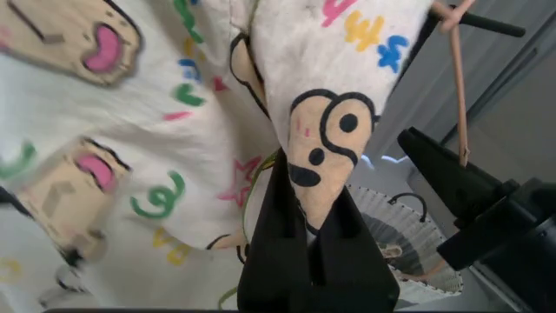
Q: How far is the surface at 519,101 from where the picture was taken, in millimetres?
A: 1372 mm
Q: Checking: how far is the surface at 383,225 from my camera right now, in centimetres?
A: 120.9 cm
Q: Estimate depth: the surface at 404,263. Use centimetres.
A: 118.5 cm
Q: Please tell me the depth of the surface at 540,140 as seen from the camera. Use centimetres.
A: 129.8 cm
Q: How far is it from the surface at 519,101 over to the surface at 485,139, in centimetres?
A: 23.6 cm
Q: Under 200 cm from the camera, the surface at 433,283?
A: yep
